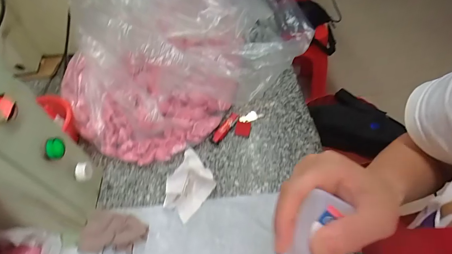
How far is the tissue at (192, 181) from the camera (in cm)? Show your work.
Edge pixels: (201, 160), (163, 207)
Actual span across the line of sight ~ 9.5 cm
Apparent span = sqrt((201 - 163)**2 + (207 - 160)**2) = 60 px
Focal length ~ 270 px
Depth = focal length * actual span / apparent span = 270 * 9.5 / 60 = 42.8 cm
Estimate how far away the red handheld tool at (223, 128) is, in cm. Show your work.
Edge pixels: (237, 114), (213, 142)
Actual span across the line of sight ~ 7.0 cm
Apparent span = sqrt((237 - 213)**2 + (142 - 114)**2) = 37 px
Depth = focal length * actual span / apparent span = 270 * 7.0 / 37 = 51.1 cm
